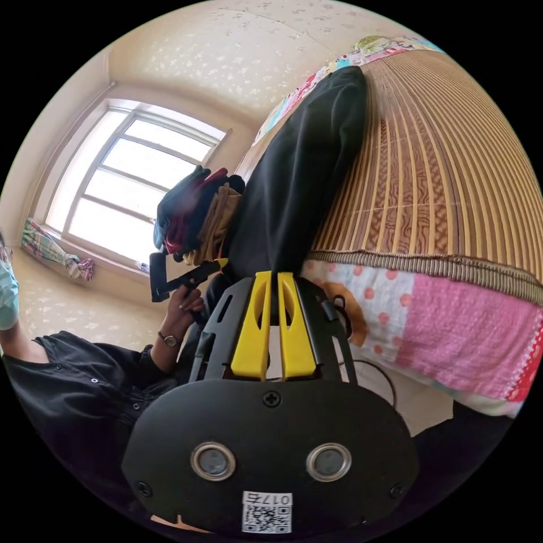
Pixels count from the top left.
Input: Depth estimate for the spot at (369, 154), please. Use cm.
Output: 12.1 cm.
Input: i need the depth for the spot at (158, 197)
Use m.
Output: 1.238 m.
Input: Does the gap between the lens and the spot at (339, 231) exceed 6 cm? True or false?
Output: True.
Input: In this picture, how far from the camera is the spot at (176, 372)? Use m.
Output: 0.310 m.
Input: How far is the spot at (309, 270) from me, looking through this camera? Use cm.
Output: 15.7 cm.
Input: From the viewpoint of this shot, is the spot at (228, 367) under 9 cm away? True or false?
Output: True.
